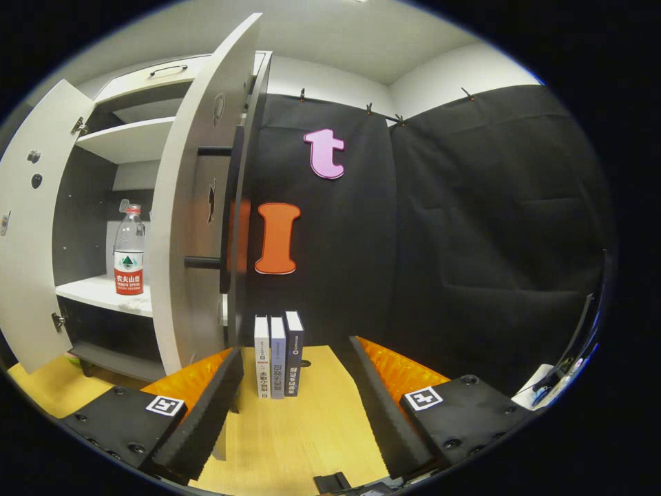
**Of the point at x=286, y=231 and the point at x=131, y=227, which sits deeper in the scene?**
point at x=286, y=231

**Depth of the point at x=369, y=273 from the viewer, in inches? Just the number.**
35.3

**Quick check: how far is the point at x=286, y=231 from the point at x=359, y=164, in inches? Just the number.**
18.5

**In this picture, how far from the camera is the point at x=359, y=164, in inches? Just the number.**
35.3

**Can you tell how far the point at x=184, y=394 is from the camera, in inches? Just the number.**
2.4

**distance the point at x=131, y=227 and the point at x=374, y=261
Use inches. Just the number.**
33.0

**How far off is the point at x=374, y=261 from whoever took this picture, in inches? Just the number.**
35.6

